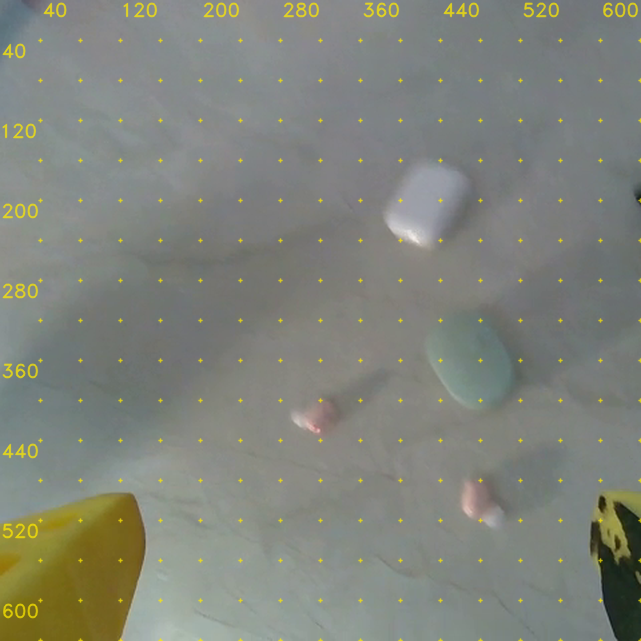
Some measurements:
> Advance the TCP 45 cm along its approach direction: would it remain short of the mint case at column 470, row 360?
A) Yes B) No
B) No
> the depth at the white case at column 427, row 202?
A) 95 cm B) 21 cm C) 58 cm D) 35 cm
D) 35 cm
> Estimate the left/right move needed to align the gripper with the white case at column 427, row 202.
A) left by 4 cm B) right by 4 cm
B) right by 4 cm
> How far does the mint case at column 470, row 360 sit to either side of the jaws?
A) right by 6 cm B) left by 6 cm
A) right by 6 cm
